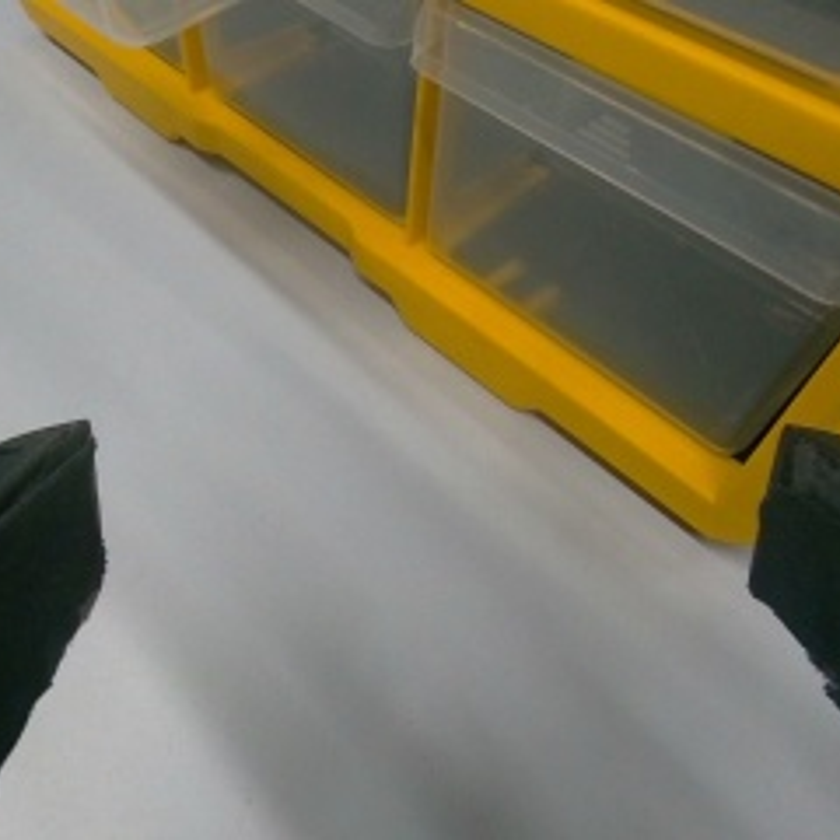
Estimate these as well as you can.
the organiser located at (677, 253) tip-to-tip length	11.0 cm
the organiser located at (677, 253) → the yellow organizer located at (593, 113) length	3.7 cm
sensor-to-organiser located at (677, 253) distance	17.1 cm
